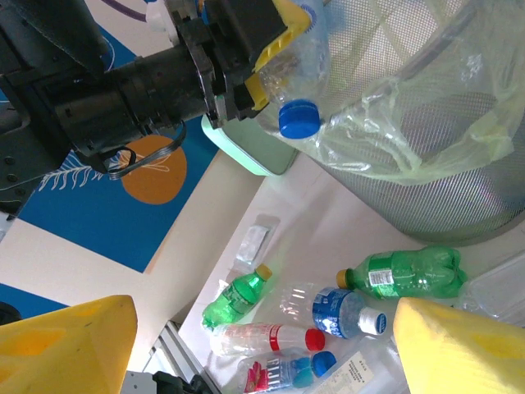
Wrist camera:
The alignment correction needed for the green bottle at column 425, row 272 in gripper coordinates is 0.188 m right and 0.175 m down.
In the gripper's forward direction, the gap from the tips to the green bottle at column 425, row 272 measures 0.227 m.
